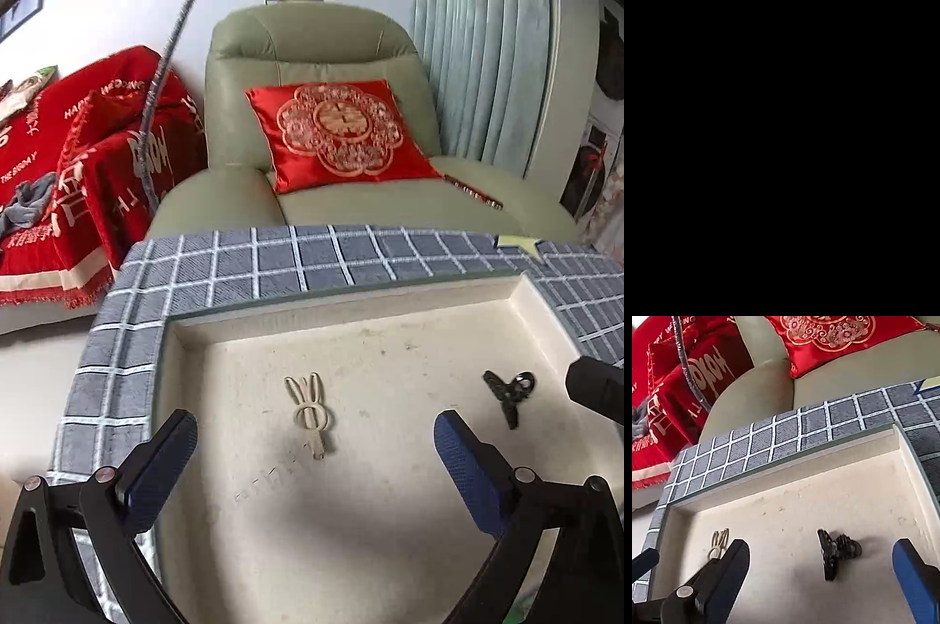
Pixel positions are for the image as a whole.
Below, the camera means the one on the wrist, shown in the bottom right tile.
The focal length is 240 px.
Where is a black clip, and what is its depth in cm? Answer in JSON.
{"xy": [836, 552], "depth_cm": 17.3}
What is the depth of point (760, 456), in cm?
30.2
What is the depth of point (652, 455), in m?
0.829
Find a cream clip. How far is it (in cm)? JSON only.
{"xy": [719, 544], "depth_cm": 23.5}
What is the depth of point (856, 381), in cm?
48.8
